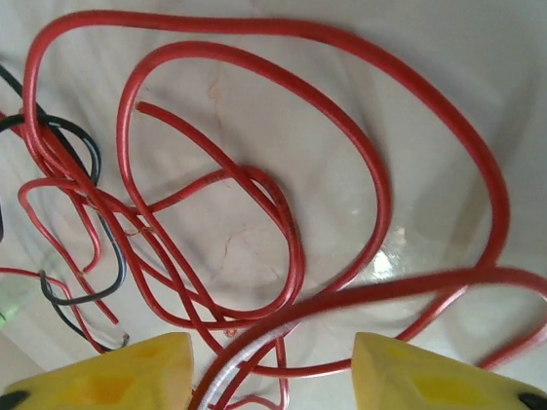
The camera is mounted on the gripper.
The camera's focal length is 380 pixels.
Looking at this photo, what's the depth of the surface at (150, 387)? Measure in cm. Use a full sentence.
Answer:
The surface at (150, 387) appears at a camera distance of 7 centimetres.
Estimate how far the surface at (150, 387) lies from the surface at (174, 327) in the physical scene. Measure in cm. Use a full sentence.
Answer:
As the crow flies, the surface at (174, 327) to the surface at (150, 387) is 15 centimetres.
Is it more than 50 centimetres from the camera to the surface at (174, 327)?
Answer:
No
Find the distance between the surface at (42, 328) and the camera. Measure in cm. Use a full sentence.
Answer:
From the viewpoint of this photo, the surface at (42, 328) is 41 centimetres away.
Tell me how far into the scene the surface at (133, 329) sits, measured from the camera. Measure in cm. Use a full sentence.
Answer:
The camera sees the surface at (133, 329) at a depth of 25 centimetres.
